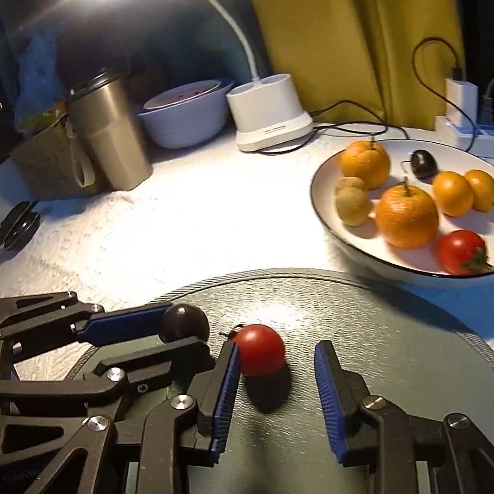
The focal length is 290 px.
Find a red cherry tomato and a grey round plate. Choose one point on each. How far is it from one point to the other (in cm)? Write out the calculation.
Red cherry tomato: pixel (259, 350), depth ~ 13.0 cm
Grey round plate: pixel (420, 365), depth ~ 13.0 cm
Difference across the image ~ 8.4 cm
Depth difference = 13.0 - 13.0 = 0.0 cm
Straight-line distance = sqrt(difference across the image**2 + depth difference**2) = sqrt(8.4**2 + 0.0**2) = 8.4 cm
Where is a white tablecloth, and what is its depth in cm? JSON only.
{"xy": [188, 231], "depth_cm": 24.6}
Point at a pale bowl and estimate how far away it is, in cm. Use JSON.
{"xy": [184, 119], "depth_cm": 32.5}
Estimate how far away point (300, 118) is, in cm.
34.2
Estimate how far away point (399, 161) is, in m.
0.240
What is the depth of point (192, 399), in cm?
8.0
